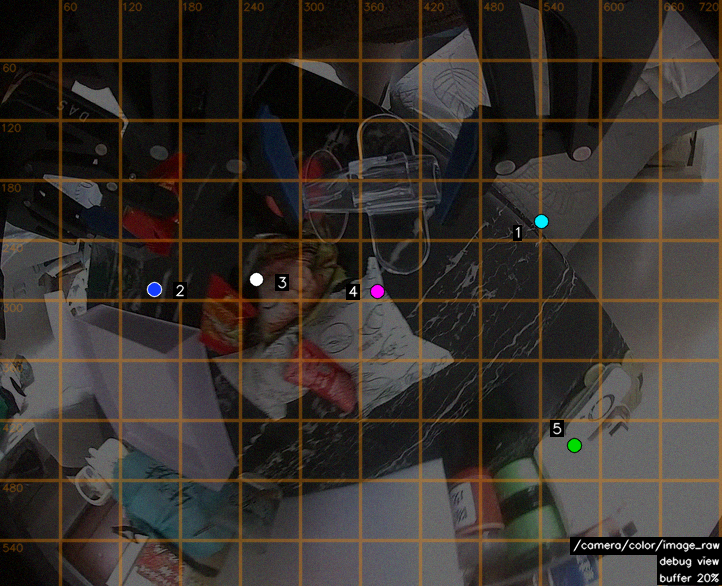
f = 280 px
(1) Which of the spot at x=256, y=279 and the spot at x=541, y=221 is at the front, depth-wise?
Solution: The spot at x=256, y=279 is in front.
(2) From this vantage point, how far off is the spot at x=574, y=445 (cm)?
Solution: The depth is 21.6 cm.
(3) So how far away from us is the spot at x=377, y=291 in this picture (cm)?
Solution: About 19.0 cm from the camera.
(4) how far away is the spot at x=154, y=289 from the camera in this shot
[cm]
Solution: Roughly 24.4 cm.
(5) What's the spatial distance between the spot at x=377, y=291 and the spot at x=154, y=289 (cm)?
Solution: Approximately 25.3 cm.
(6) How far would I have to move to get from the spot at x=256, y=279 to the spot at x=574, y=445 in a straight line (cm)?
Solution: Around 38.1 cm.
